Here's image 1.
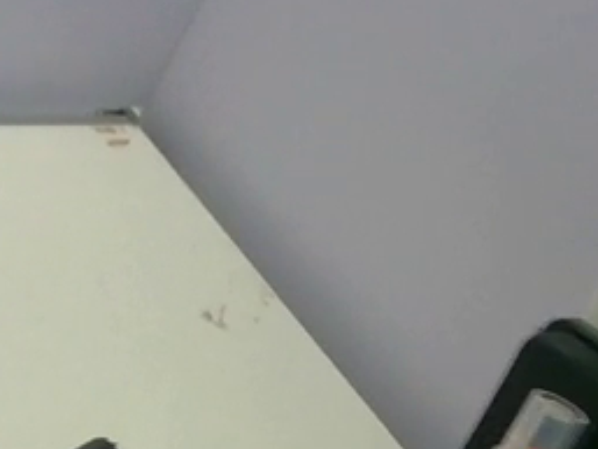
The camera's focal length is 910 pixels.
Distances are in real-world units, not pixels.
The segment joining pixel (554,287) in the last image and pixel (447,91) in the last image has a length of 19.8 cm.
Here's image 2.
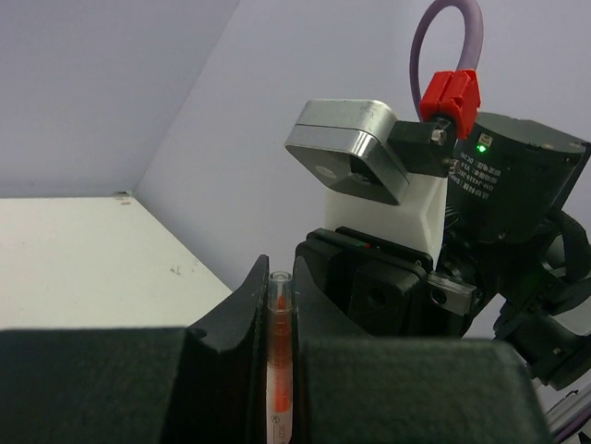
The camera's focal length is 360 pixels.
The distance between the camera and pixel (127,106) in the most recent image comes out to 74.7 cm.
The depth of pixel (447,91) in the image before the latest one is 82.1 cm.
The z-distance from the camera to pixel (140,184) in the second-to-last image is 91.6 cm.
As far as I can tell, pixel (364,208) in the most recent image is 16.1 cm from the camera.
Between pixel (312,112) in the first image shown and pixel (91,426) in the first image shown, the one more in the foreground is pixel (91,426) in the first image shown.
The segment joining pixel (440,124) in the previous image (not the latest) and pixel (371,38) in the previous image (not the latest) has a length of 10.9 cm.
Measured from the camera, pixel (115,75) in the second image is 67.4 cm away.
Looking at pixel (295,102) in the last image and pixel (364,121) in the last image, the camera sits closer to pixel (364,121) in the last image.
